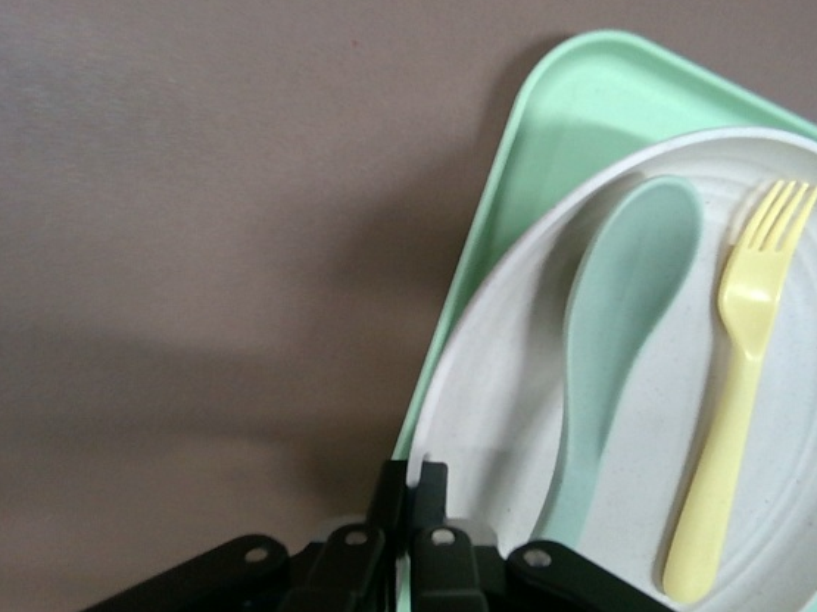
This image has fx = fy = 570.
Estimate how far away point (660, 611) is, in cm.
9.8
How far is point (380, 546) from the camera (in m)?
0.118
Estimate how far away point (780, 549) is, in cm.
22.5
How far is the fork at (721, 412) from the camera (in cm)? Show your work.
True span ≈ 15.5 cm
Endpoints: (672, 597), (784, 183)
Apparent span = √((784 - 672)² + (597 - 183)²) = 429 px
Distance = focal length × true span / apparent span = 570 × 15.5 / 429 = 20.6 cm
